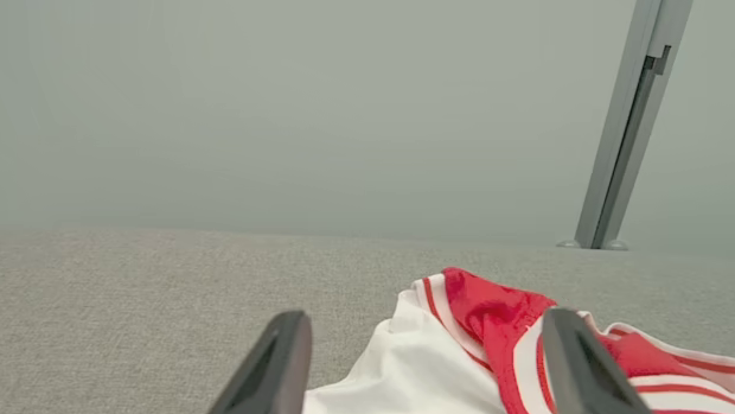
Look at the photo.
### Checking: how far is the point at (x=362, y=407) from my camera right now? In centimetres, please. Use a full sentence.
Along the camera's viewing axis, the point at (x=362, y=407) is 25.9 centimetres out.

### Checking: how far is the point at (x=579, y=62) from my camera right now? In centimetres, please. Use a full sentence.
Along the camera's viewing axis, the point at (x=579, y=62) is 69.5 centimetres out.

### Checking: how far is the point at (x=177, y=388) from my camera right now? In centimetres, please. Use a full sentence.
Along the camera's viewing axis, the point at (x=177, y=388) is 29.4 centimetres out.

### Checking: how far is the point at (x=511, y=183) from my camera right now? In centimetres, please. Use a full sentence.
Along the camera's viewing axis, the point at (x=511, y=183) is 75.7 centimetres out.

